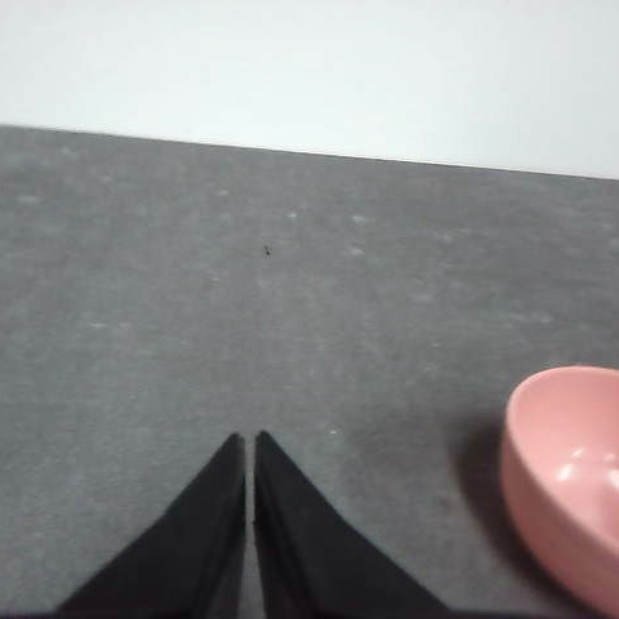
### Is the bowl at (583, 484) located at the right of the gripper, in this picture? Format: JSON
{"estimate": true}

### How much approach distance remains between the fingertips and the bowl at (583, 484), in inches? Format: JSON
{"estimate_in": 5.3}

